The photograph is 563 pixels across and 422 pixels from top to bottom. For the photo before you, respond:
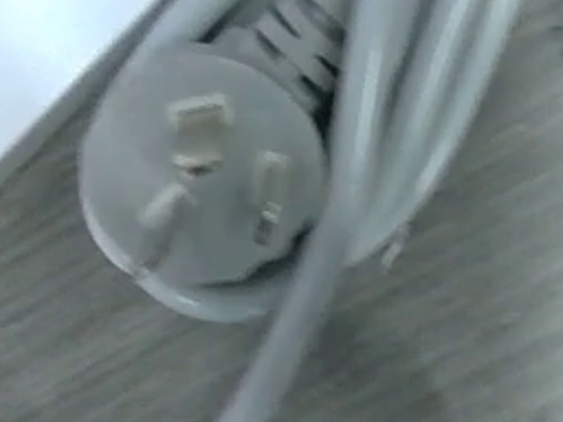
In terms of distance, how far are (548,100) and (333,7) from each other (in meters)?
0.042

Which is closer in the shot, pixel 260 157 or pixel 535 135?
pixel 260 157

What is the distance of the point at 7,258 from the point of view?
0.183 m

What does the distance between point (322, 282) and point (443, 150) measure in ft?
0.106

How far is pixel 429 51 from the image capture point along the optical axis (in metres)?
0.150

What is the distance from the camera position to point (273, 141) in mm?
143

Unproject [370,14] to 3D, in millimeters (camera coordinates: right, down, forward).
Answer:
(13, -28, 143)

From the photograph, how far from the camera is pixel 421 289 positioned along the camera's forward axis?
0.563 feet

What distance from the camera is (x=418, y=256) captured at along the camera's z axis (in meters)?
0.171

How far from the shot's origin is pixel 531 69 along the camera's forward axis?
165 millimetres

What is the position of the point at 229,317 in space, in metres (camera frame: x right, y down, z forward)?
(-0.008, 0.017, 0.154)

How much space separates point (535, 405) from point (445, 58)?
0.216ft

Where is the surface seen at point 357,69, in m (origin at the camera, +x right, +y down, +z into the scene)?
(0.012, -0.021, 0.143)

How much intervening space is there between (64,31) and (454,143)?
0.065 meters

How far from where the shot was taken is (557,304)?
0.168 meters

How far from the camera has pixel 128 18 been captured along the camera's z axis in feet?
0.520

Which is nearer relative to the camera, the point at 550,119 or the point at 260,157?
the point at 260,157

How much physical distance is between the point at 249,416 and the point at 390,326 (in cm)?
3.3

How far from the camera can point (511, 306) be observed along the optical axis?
169 mm

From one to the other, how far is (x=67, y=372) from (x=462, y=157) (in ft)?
0.278
